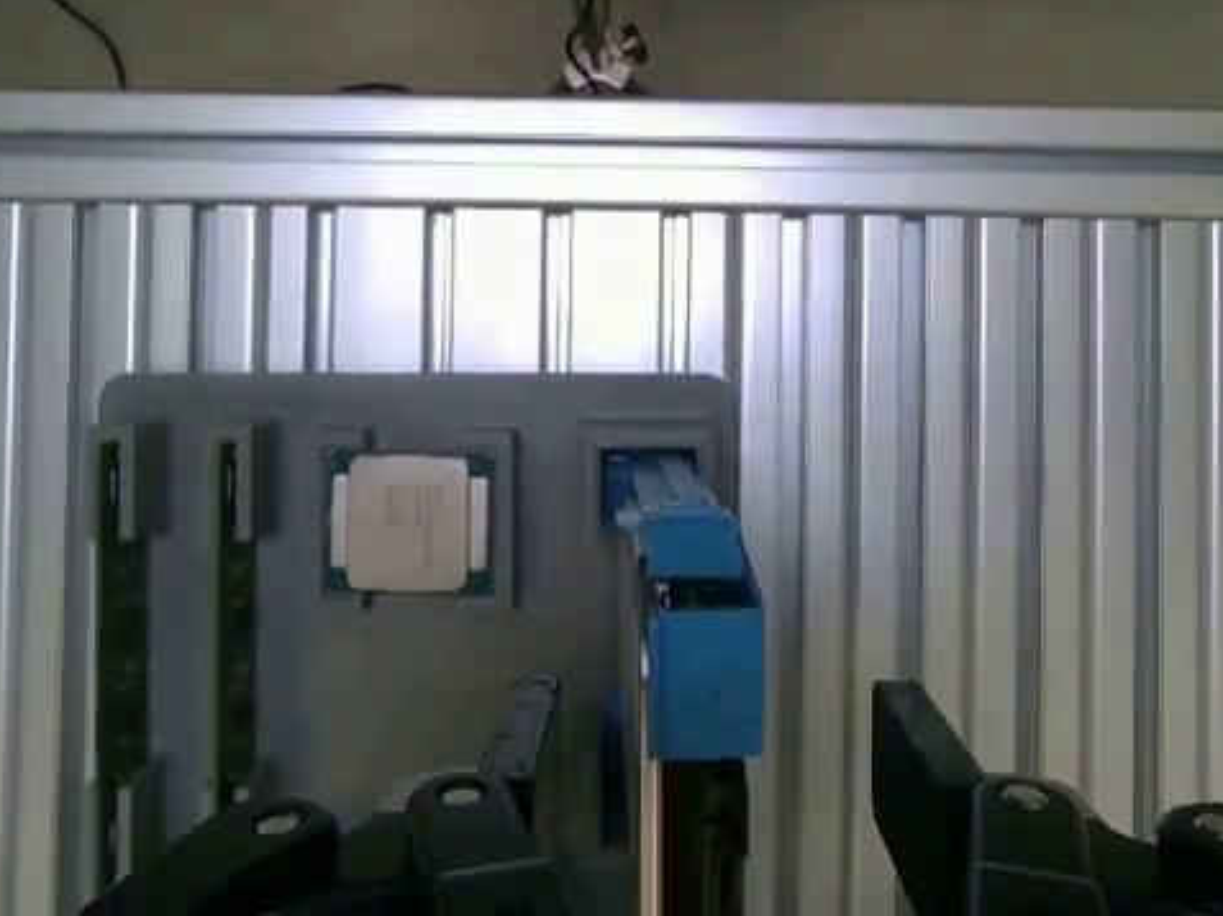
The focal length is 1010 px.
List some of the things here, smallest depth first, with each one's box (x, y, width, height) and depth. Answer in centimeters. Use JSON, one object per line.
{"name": "blue connector", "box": [605, 454, 159, 308], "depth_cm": 17.5}
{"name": "gray plastic tray", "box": [97, 375, 641, 479], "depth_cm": 32.6}

